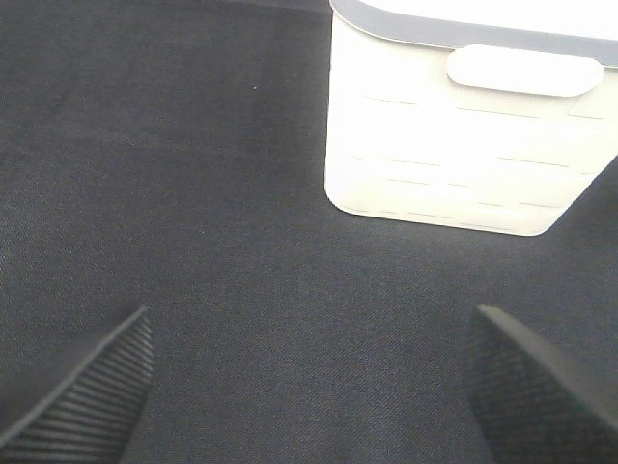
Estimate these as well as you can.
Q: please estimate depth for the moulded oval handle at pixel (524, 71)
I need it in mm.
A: about 292 mm
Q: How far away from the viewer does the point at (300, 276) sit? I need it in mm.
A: about 411 mm
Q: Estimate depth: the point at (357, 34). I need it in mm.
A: about 299 mm
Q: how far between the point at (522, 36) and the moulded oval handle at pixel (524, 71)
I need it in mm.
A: about 20 mm
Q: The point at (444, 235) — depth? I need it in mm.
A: about 452 mm
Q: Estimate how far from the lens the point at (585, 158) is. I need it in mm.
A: about 362 mm
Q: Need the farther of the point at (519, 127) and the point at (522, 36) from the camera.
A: the point at (519, 127)
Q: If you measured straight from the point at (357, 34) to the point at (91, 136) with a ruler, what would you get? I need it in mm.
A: about 319 mm
